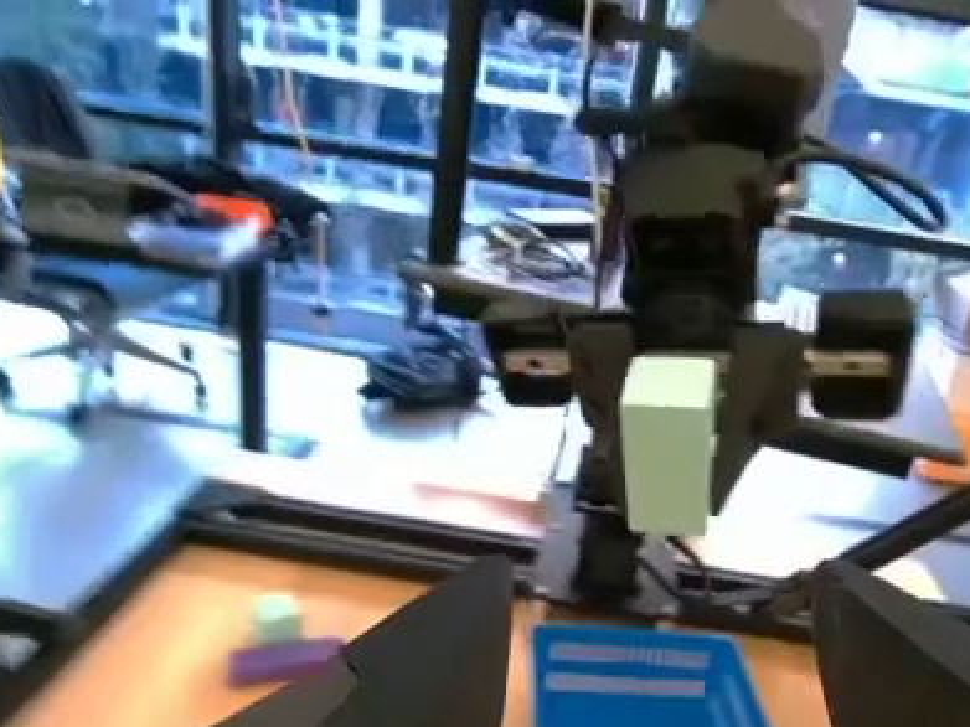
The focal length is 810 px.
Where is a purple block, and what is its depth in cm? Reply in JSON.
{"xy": [264, 661], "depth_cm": 55.5}
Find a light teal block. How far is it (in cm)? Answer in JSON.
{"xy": [671, 383], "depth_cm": 28.8}
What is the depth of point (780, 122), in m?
0.353
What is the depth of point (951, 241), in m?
3.327
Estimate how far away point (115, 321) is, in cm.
268.7
